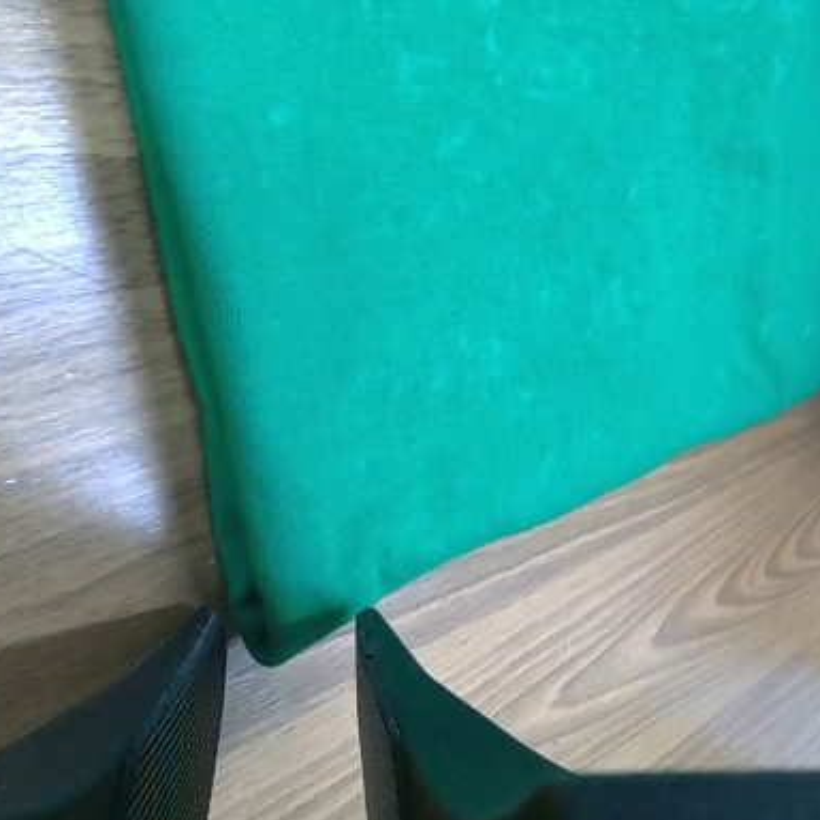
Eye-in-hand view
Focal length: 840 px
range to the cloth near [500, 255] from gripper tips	3 inches
